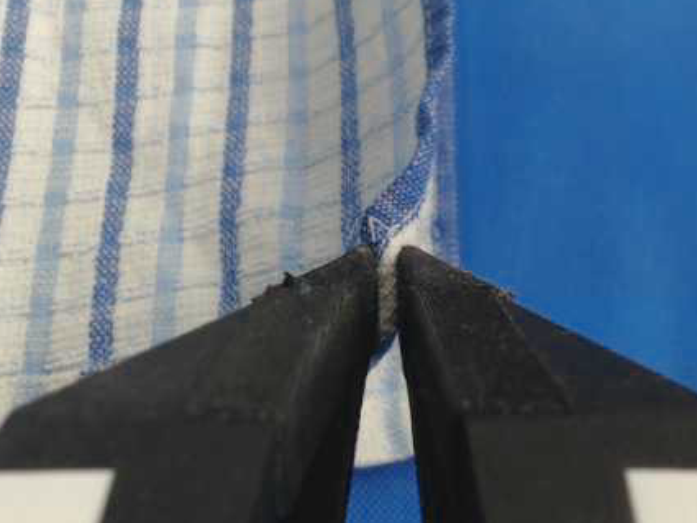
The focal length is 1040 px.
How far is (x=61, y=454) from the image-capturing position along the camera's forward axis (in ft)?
0.30

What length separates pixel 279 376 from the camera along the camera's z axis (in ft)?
0.34

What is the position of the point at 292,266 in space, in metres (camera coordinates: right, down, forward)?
(-0.013, 0.001, 0.240)

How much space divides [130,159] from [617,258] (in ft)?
0.41

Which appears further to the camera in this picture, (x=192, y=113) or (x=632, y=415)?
(x=192, y=113)

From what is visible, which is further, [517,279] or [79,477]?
[517,279]

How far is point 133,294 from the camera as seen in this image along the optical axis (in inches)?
9.09

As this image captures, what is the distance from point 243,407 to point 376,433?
0.14m

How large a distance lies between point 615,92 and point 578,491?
0.710ft

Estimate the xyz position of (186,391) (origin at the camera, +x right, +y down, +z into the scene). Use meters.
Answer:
(-0.016, 0.012, 0.101)

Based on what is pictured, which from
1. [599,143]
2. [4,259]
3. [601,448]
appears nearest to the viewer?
[601,448]

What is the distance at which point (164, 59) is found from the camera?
0.831 feet

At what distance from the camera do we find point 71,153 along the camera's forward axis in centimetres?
24.2

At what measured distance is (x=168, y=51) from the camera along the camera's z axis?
0.26m

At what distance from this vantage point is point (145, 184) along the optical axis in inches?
9.54

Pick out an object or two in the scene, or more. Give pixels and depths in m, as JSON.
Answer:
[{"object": "table cover", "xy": [687, 97], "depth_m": 0.292}]

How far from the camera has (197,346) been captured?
115 mm

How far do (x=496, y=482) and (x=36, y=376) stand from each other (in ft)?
0.51
